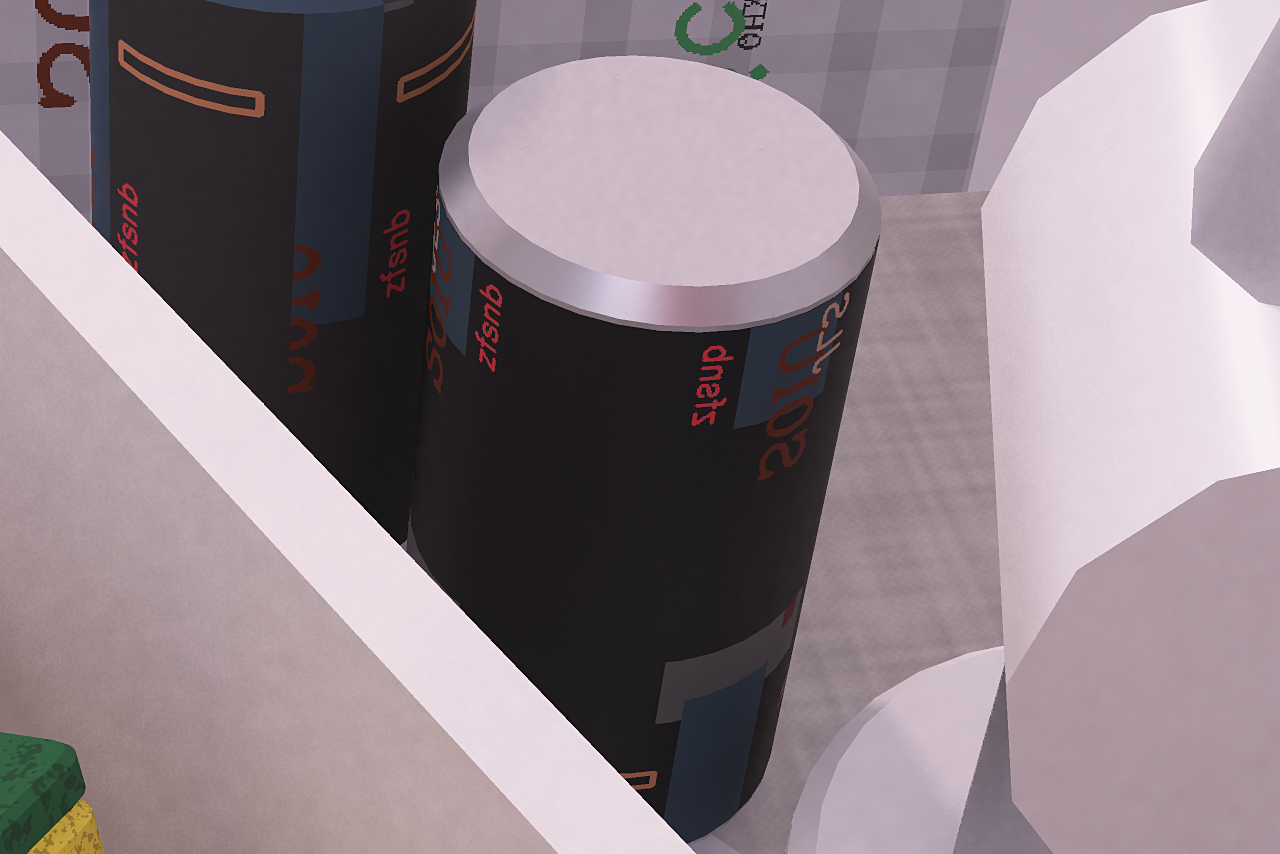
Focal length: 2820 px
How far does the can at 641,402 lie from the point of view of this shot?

Around 401 mm.

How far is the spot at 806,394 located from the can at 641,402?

27 mm or so.

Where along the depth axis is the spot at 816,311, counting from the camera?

The camera is 402 mm from the spot at 816,311.

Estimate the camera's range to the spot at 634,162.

Roughly 415 mm.

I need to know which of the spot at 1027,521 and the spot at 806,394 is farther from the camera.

It would be the spot at 806,394.

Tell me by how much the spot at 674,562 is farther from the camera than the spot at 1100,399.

About 80 mm.

